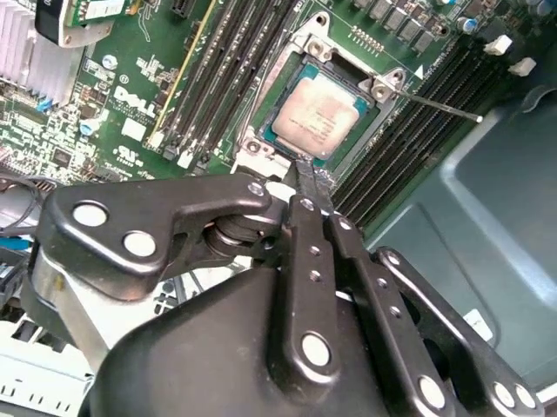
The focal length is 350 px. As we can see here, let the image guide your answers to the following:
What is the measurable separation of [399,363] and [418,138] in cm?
18.4

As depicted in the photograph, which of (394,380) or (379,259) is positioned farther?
(379,259)

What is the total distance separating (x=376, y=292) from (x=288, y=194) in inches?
2.34

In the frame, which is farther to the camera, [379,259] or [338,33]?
[338,33]

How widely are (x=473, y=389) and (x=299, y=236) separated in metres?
0.056

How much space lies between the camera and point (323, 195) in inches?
5.62

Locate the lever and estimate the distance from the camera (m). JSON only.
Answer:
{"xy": [447, 109], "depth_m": 0.159}

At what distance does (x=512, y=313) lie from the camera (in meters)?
0.149

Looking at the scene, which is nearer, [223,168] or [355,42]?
[355,42]

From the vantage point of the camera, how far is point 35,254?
2.86 inches

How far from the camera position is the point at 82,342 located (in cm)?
6.7

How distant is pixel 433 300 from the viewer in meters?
0.105

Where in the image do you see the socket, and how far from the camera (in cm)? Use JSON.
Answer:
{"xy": [285, 95], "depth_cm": 20.8}

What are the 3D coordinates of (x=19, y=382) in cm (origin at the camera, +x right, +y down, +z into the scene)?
(-17.8, 12.2, 23.6)

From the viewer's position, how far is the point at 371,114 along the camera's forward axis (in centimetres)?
21.6

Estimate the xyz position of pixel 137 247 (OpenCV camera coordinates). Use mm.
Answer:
(-27, 8, 68)

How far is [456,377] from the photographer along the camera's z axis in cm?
9.0

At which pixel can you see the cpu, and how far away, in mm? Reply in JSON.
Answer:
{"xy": [317, 118], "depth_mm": 210}

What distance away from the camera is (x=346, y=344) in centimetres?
7.7

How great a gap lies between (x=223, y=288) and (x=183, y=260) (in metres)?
0.030
